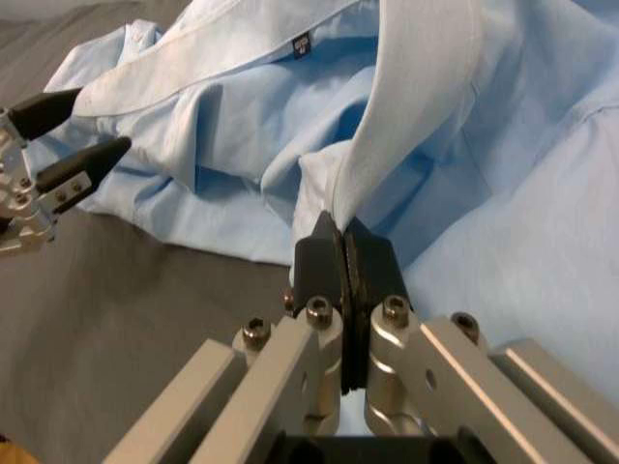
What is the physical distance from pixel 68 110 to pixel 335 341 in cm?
32.0

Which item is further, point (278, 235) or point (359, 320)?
point (278, 235)

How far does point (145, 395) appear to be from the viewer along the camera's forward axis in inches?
9.50

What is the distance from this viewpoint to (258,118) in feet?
0.769

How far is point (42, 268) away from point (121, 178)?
0.130 metres

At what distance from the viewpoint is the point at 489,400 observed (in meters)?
0.061

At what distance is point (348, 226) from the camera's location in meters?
0.126

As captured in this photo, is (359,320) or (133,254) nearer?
(359,320)

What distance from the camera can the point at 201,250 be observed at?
0.901ft

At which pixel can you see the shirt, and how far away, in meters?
[387, 146], 0.122 meters

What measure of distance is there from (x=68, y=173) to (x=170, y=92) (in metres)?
0.090

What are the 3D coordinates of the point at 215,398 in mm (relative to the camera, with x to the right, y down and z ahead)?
(-20, 28, 70)

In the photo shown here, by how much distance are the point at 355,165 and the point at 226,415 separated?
0.277 feet

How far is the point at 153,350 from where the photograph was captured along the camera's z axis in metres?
0.253

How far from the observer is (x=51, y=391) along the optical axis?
27.3 centimetres

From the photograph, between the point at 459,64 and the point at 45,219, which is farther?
the point at 45,219

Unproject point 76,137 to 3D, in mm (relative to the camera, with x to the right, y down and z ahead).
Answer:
(-227, -71, 307)

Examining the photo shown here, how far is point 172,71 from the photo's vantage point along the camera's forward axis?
249 millimetres
